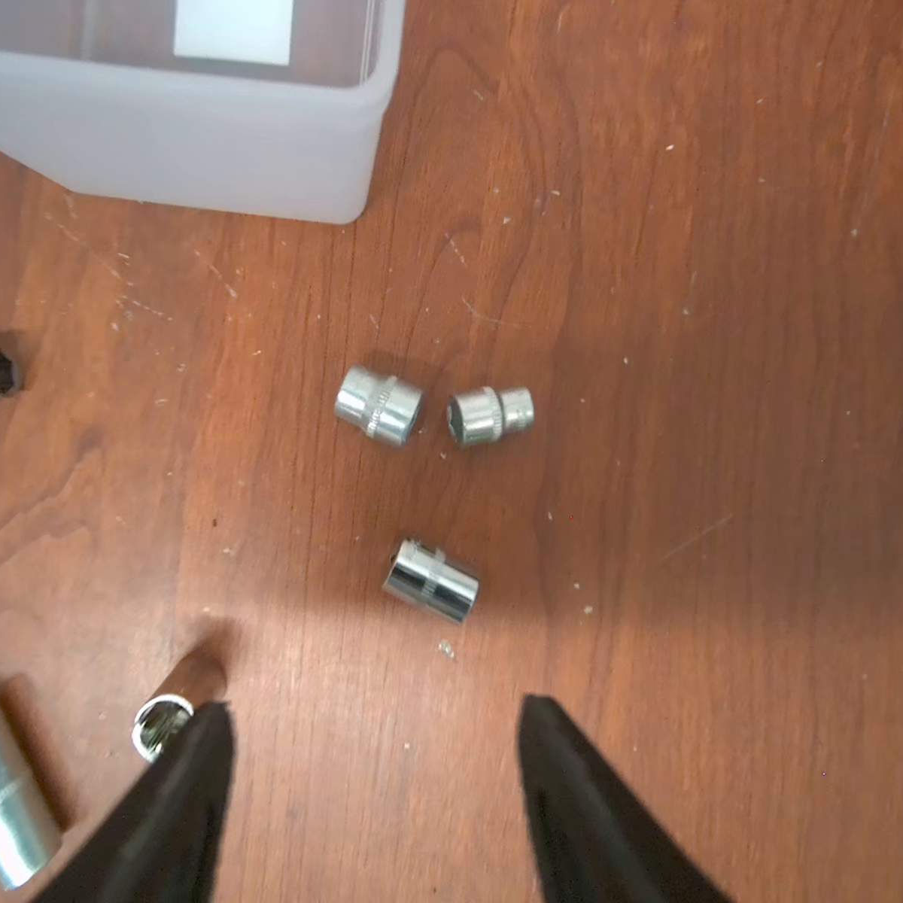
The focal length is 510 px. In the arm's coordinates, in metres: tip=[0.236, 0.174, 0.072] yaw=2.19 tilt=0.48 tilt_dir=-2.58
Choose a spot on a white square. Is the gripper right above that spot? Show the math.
White square: pixel (256, 39)
Spot straight below the gripper: (378, 616)
Error right in the image: about -0.037 m
Error up in the image: about 0.168 m
Image right, in the arm's axes = (cos(yaw), sin(yaw)) = (cos(2.19), sin(2.19)) = (-0.580, 0.814)
Image up, in the arm's axes = (-sin(yaw), cos(yaw)) = (-0.814, -0.580)
Move = error right * image right + error up * image up = -0.037 * (-0.580, 0.814) + 0.168 * (-0.814, -0.580) = (-0.115, -0.128) m
Goal = tip + move = (0.236, 0.174) + (-0.115, -0.128) = (0.121, 0.046) m
Length of the move = sqrt((-0.115)^2 + (-0.128)^2) = 0.172 m
Lined up (within 0.02 m)? 0.172 >= 0.02, so no
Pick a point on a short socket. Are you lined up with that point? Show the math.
Short socket: pixel (377, 402)
Spot straight below the gripper: (378, 616)
Error right in the image: about 0.000 m
Error up in the image: about 0.062 m
Image right, in the arm's axes = (cos(yaw), sin(yaw)) = (cos(2.19), sin(2.19)) = (-0.580, 0.814)
Image up, in the arm's axes = (-sin(yaw), cos(yaw)) = (-0.814, -0.580)
Move = error right * image right + error up * image up = 0.000 * (-0.580, 0.814) + 0.062 * (-0.814, -0.580) = (-0.050, -0.036) m
Goal = tip + move = (0.236, 0.174) + (-0.050, -0.036) = (0.186, 0.138) m
Length of the move = sqrt((-0.050)^2 + (-0.036)^2) = 0.062 m
Lined up (within 0.02 m)? 0.062 >= 0.02, so no
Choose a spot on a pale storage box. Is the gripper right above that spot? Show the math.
Pale storage box: pixel (217, 104)
Spot straight below the gripper: (378, 616)
Error right in the image: about -0.030 m
Error up in the image: about 0.105 m
Image right, in the arm's axes = (cos(yaw), sin(yaw)) = (cos(2.19), sin(2.19)) = (-0.580, 0.814)
Image up, in the arm's axes = (-sin(yaw), cos(yaw)) = (-0.814, -0.580)
Move = error right * image right + error up * image up = -0.030 * (-0.580, 0.814) + 0.105 * (-0.814, -0.580) = (-0.068, -0.085) m
Goal = tip + move = (0.236, 0.174) + (-0.068, -0.085) = (0.168, 0.089) m
Length of the move = sqrt((-0.068)^2 + (-0.085)^2) = 0.109 m
Lined up (within 0.02 m)? 0.109 >= 0.02, so no
